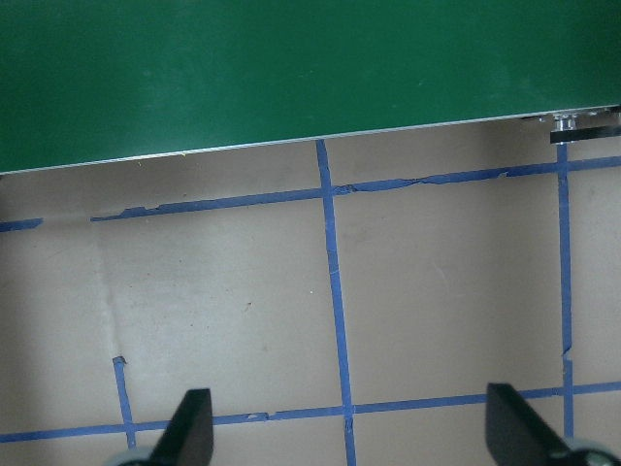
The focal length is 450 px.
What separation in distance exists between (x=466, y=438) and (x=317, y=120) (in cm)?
38.2

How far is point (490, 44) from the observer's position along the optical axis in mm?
369

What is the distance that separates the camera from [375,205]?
466 mm

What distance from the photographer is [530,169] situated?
1.499 feet

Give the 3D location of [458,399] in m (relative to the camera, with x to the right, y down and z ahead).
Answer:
(0.158, 0.183, 0.492)

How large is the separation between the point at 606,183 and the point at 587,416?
254 millimetres

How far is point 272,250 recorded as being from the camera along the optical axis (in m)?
0.48

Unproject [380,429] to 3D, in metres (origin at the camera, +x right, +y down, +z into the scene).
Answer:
(0.074, 0.220, 0.499)

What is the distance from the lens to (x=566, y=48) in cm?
36.9

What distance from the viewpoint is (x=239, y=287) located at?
0.48 m

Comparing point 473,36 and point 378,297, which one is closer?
point 473,36

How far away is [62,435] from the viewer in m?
0.51

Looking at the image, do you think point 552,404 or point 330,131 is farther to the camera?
point 552,404

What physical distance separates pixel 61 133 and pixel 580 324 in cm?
54.2

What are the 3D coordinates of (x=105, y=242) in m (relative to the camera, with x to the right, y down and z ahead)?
(-0.223, 0.011, 0.479)

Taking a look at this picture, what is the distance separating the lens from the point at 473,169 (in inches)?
18.04

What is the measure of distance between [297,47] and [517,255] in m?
0.30

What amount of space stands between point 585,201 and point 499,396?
0.40 m

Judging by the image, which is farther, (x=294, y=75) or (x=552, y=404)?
(x=552, y=404)

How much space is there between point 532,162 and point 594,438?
0.31 m

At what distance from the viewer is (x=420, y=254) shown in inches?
18.57
